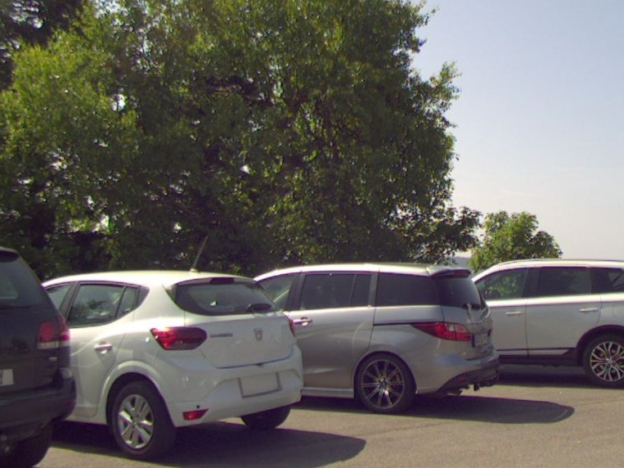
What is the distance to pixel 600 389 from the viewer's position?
1014 centimetres

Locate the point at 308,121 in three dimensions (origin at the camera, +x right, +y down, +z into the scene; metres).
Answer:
(-0.07, -2.48, 18.71)

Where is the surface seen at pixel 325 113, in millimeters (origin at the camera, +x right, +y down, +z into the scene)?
(309, -2403, 16891)

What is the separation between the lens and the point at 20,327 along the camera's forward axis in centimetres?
542

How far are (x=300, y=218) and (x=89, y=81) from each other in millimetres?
4425

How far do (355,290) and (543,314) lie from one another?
3.30 m

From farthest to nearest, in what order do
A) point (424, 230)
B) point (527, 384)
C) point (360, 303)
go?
1. point (424, 230)
2. point (527, 384)
3. point (360, 303)

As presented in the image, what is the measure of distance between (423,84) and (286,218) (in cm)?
419

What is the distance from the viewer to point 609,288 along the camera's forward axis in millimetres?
10660

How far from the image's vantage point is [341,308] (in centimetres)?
902

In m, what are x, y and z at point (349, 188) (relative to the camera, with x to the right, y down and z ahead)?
(0.80, -0.90, 16.88)

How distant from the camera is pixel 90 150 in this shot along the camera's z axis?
40.5 ft

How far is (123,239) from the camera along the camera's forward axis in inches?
508

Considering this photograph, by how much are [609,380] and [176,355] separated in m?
6.49

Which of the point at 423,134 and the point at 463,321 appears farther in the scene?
the point at 423,134

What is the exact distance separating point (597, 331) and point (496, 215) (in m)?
18.3

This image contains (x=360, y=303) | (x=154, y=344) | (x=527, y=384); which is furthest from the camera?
(x=527, y=384)

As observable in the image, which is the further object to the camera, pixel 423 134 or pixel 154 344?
pixel 423 134

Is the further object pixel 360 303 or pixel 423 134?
pixel 423 134

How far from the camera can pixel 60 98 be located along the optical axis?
12776 mm

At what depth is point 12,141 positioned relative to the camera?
12232 millimetres

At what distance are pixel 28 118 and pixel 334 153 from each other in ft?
23.1

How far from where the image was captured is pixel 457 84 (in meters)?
17.1
